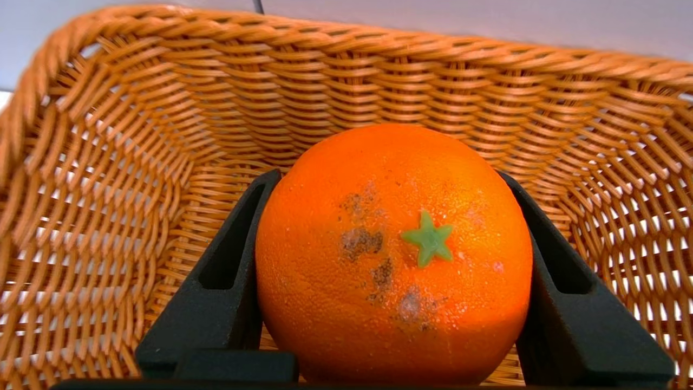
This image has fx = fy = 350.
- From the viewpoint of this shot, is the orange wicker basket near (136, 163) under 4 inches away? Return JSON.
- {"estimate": false}
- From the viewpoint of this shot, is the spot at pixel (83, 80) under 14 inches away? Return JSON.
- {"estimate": true}
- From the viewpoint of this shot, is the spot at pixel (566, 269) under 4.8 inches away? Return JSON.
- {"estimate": true}
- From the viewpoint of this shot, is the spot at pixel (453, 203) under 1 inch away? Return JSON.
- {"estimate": false}
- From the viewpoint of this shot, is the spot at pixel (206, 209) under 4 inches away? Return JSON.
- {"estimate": false}
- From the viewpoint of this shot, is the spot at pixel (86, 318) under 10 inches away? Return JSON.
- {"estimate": true}
